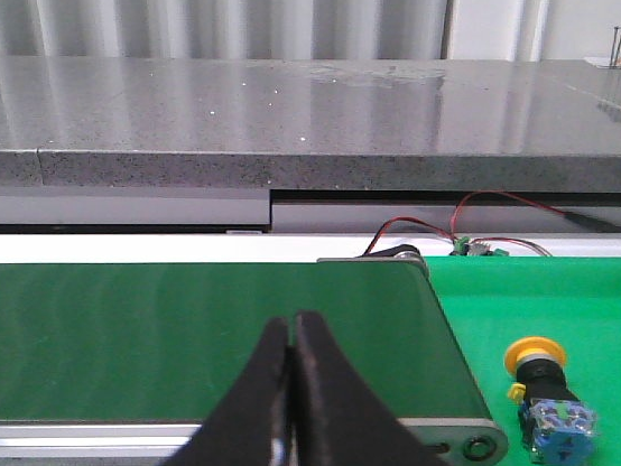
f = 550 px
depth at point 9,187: 544 mm.
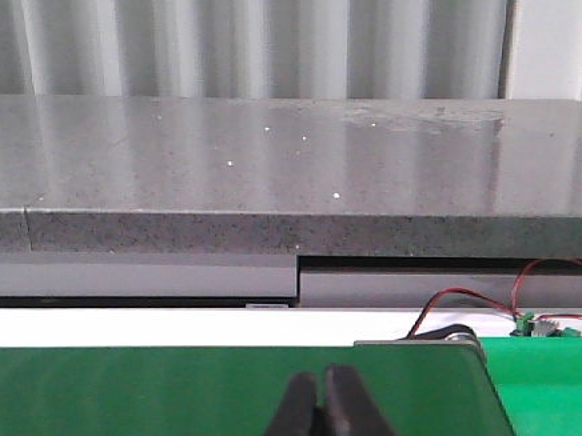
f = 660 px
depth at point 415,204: 571 mm.
